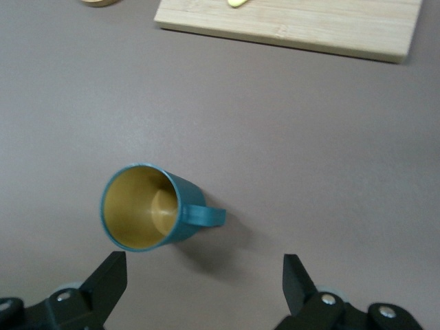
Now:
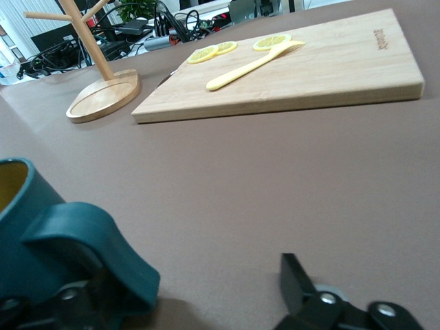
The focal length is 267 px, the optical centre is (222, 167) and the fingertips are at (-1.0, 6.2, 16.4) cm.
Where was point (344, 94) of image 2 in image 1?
[346, 49]
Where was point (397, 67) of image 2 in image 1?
[398, 25]
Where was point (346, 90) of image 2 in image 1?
[349, 47]
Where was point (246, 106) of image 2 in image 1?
[265, 39]
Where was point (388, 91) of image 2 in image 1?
[379, 55]
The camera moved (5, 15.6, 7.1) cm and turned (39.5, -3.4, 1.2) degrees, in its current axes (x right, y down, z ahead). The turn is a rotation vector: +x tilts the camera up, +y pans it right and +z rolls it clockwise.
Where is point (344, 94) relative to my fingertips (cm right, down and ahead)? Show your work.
Same point in image 1: (346, 49)
Lens distortion: small
With the camera's turn undone = (346, 49) rotated by (-39.5, 3.4, -1.2) degrees = (358, 239)
Disparity in y = 239 - 94 = 145 px
Pixels from centre = 239 - 167 = 72 px
Depth = (focal length * move down - pixels from centre * move ahead) / disparity = (267 * 15.6 - 72 * 7.1) / 145 = (4165.2 - 511.2) / 145 = 3654 / 145 = 25.2 cm
Right of the camera = (x - centre x) * depth / focal length = (344 - 222) * 25.2 / 267 = 11.5 cm
Down from the camera = (y - centre y) * depth / focal length = (94 - 167) * 25.2 / 267 = -6.9 cm
Offset = (right, down, depth) - fingertips = (11.5, -6.9, 25.2) - (-1.0, 6.2, 16.4) = (12.5, -13.1, 8.8) cm
Between the fingers? no
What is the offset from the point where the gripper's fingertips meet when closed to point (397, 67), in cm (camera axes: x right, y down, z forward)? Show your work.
Same point in image 1: (398, 25)
Lens distortion: small
With the camera's turn undone = (398, 25) rotated by (-39.5, 3.4, -1.2) degrees = (400, 216)
Disparity in y = 216 - 67 = 149 px
Pixels from centre = 216 - 167 = 49 px
Depth = (focal length * move down - pixels from centre * move ahead) / disparity = (267 * 15.6 - 49 * 7.1) / 149 = (4165.2 - 347.9) / 149 = 3817.3 / 149 = 25.6 cm
Right of the camera: about 17.0 cm
Down from the camera: about -9.8 cm
Offset = (right, down, depth) - fingertips = (17.0, -9.8, 25.6) - (-1.0, 6.2, 16.4) = (18.0, -16.0, 9.2) cm
Between the fingers? no
